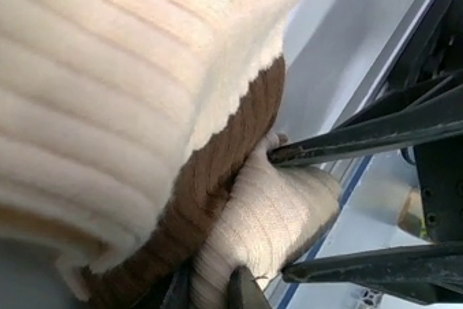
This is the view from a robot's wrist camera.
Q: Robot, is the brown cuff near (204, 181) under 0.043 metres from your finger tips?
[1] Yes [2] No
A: [1]
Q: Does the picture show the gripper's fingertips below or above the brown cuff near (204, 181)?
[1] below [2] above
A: [1]
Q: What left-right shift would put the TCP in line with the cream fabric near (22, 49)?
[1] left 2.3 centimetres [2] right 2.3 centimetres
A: [1]
